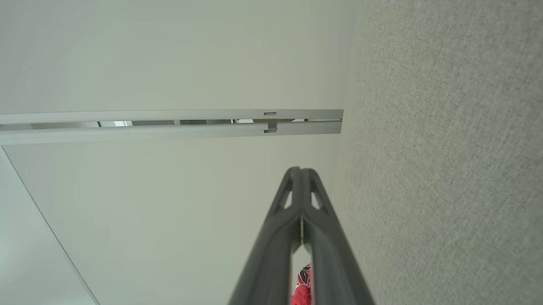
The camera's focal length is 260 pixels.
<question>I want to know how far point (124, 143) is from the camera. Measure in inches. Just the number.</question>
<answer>26</answer>
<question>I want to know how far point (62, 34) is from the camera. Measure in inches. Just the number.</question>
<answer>22</answer>
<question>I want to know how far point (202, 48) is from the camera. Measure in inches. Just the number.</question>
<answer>22</answer>
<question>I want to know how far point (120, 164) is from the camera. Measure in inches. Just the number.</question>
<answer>27</answer>
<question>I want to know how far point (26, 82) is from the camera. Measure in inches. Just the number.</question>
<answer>23</answer>
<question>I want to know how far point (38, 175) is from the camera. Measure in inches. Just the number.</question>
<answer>27</answer>
